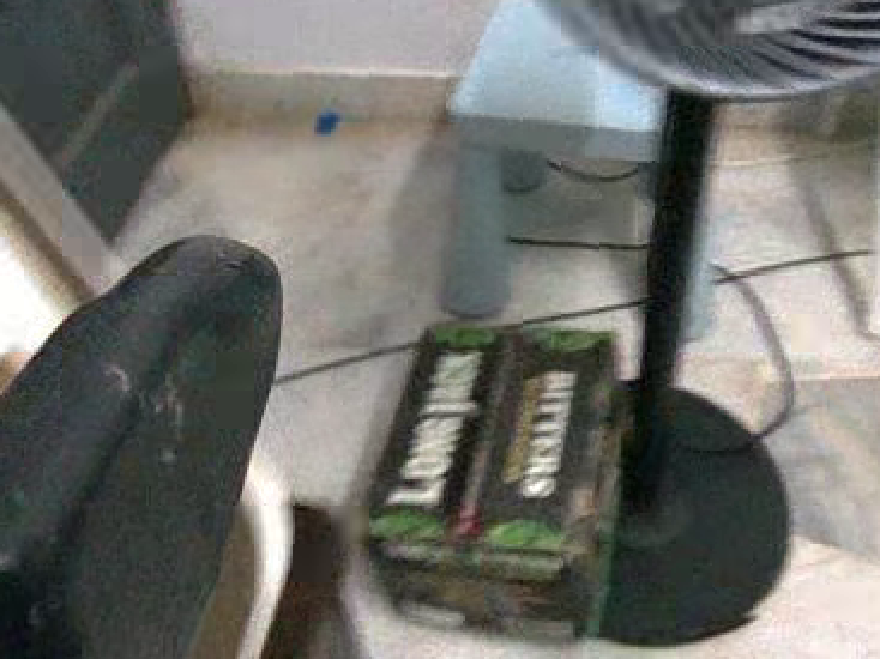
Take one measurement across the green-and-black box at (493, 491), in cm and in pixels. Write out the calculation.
Actual size ≈ 26.0 cm
Opposite edges: (475, 629), (515, 325)
Size in pixels = sqrt((515 - 475)^2 + (629 - 325)^2) = 307 px
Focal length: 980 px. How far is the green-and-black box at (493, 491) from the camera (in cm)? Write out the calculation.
Depth = focal length * actual size / size in pixels = 980 * 26.0 / 307 = 83.0 cm
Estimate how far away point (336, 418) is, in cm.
99.2
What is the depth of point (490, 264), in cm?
107.5
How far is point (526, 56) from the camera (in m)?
1.033
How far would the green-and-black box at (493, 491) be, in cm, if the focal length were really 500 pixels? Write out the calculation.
Depth = focal length * actual size / size in pixels = 500 * 26.0 / 307 = 42.3 cm
